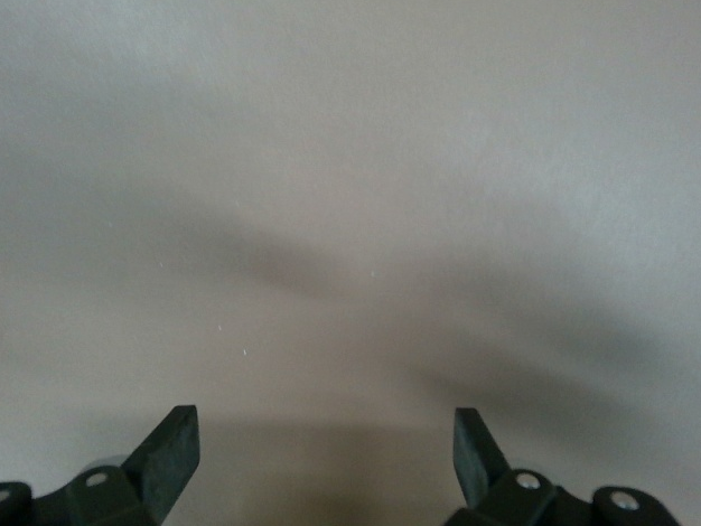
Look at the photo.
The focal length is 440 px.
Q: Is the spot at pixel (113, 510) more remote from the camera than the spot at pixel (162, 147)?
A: No.
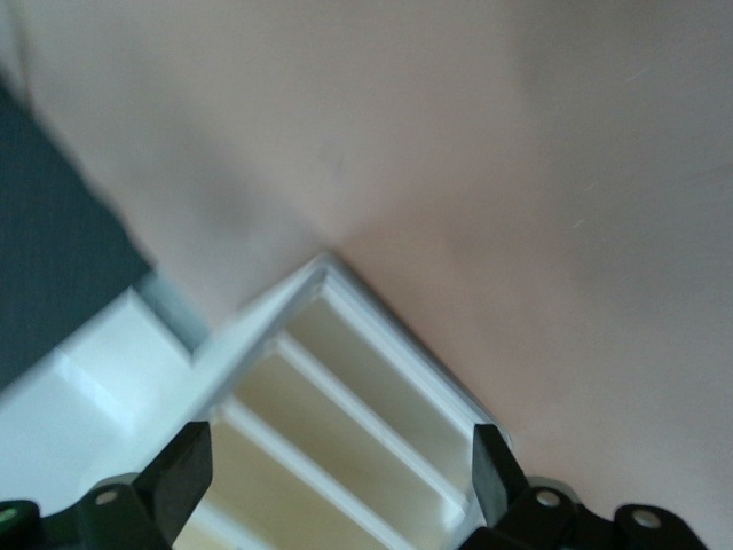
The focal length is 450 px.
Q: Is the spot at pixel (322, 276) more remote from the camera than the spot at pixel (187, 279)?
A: No.
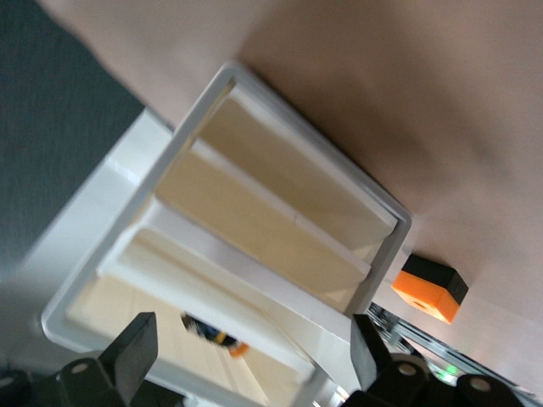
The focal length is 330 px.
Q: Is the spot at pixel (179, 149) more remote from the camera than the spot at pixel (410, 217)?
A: No.
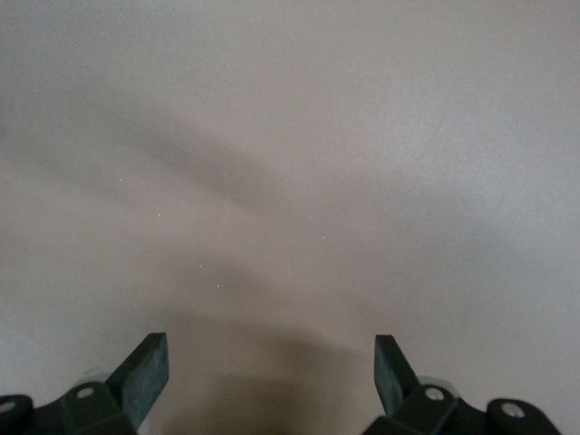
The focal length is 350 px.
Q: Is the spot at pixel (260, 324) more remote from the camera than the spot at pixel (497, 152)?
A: Yes.
